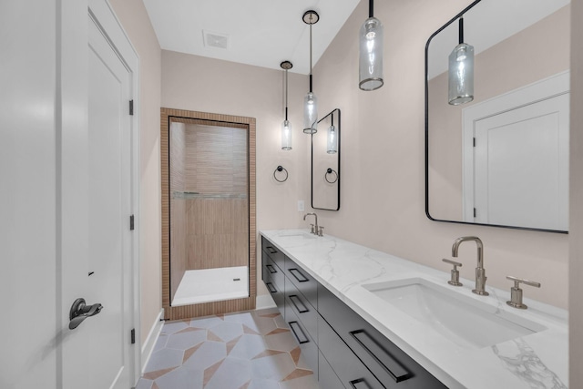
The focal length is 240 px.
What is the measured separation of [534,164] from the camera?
835mm

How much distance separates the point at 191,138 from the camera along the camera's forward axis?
127 inches

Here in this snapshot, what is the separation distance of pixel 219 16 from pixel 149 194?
1.58 m

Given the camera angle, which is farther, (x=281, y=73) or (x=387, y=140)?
(x=281, y=73)

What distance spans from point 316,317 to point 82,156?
121 cm

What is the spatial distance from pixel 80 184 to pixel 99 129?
1.98 feet

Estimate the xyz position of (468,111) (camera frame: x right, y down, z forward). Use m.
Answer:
(0.78, -0.36, 1.05)

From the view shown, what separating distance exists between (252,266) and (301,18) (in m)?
2.41

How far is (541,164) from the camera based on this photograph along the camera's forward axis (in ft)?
2.67

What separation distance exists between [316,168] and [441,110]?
4.81 ft

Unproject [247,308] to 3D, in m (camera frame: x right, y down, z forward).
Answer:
(-0.48, 1.24, 2.60)

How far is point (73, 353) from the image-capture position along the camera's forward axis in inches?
27.4

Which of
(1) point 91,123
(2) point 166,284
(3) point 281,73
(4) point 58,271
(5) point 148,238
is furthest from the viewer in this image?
(3) point 281,73

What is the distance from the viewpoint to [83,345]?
762 millimetres

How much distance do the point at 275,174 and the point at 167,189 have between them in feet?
3.69

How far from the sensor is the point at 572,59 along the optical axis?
32 centimetres

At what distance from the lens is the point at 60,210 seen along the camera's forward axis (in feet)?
2.09

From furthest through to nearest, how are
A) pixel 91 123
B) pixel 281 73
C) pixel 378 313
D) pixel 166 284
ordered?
1. pixel 281 73
2. pixel 166 284
3. pixel 91 123
4. pixel 378 313

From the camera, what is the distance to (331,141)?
2.22 meters

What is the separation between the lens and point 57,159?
0.63m

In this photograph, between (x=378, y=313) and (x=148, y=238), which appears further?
(x=148, y=238)

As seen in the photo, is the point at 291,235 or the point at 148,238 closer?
the point at 148,238

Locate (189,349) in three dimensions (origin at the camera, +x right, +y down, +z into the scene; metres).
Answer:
(-0.84, 1.27, 1.95)
